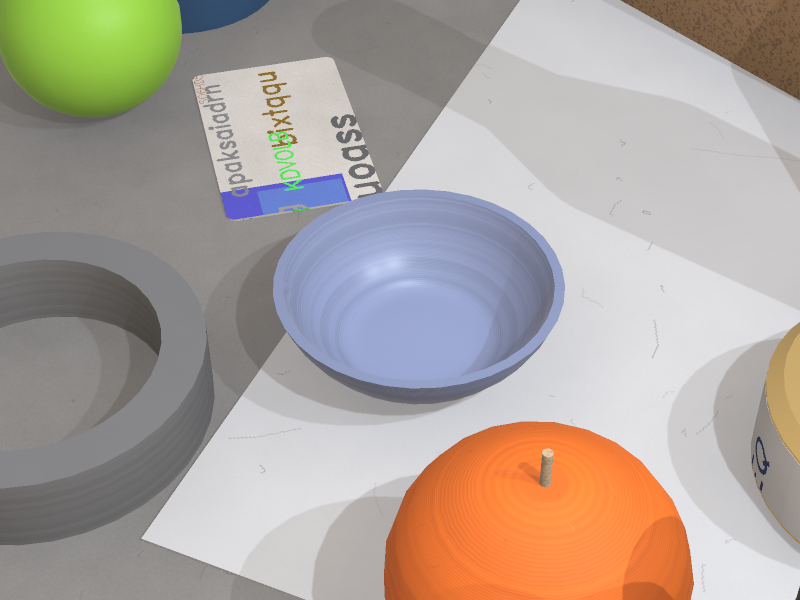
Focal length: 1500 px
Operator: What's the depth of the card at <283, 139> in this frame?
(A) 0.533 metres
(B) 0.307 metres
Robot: (A)
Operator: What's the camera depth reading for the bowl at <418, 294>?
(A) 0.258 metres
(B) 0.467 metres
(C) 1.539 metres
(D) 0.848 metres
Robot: (B)
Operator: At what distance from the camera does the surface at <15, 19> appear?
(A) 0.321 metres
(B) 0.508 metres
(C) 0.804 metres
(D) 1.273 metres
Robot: (B)
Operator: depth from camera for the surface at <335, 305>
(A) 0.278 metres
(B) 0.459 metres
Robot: (B)
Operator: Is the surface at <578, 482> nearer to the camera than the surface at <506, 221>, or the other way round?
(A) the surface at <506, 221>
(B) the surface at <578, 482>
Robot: (B)
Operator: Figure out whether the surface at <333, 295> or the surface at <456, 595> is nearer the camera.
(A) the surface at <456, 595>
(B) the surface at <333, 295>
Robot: (A)
